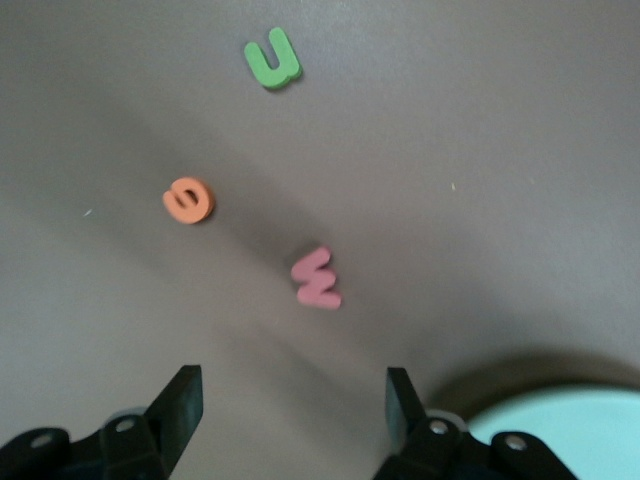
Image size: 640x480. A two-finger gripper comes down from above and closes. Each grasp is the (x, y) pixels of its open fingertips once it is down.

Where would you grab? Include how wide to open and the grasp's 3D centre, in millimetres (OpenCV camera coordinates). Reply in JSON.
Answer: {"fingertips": [[237, 83], [313, 39]], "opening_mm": 46, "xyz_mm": [-25, -93, 200]}

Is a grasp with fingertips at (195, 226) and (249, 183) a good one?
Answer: No

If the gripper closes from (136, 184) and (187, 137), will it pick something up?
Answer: No

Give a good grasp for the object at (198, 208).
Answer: [[176, 159], [206, 236]]

